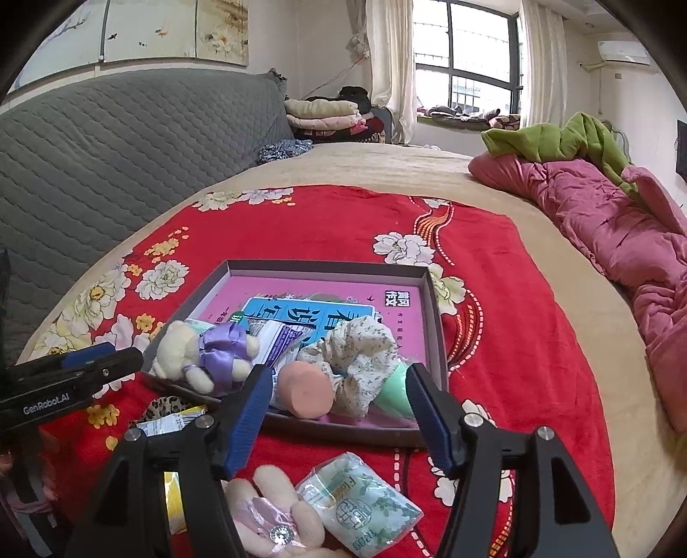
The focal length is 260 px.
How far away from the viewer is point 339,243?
44.4cm

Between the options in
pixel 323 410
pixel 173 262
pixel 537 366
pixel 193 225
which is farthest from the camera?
pixel 193 225

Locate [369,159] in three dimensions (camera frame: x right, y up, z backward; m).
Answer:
(0.133, 0.653, -1.087)

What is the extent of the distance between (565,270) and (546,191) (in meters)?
0.425

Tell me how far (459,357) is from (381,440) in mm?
128

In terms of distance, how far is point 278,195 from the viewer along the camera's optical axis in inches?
24.40

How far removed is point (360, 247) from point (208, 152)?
868 millimetres

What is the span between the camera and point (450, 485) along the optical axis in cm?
15.4

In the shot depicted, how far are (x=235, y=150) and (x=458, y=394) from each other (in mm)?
1264

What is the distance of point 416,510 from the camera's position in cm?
12.9

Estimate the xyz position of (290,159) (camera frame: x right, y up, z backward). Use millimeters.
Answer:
(-249, 688, -1138)

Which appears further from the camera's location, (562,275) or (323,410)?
(562,275)

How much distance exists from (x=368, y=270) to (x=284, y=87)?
1.803 m

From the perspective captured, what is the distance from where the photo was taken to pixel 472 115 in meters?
2.037

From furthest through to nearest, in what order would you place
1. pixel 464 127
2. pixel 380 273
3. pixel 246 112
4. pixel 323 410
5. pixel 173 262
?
1. pixel 464 127
2. pixel 246 112
3. pixel 173 262
4. pixel 380 273
5. pixel 323 410

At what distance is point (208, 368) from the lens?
0.633 ft

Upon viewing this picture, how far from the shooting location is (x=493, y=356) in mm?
251

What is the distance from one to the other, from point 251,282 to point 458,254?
1.093 feet

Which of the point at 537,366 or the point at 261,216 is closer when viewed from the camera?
the point at 537,366

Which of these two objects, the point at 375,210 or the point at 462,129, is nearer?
the point at 375,210

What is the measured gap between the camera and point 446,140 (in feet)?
7.224

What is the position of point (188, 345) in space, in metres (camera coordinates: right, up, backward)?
(-0.137, -0.040, -0.206)

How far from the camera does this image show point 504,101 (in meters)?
2.176
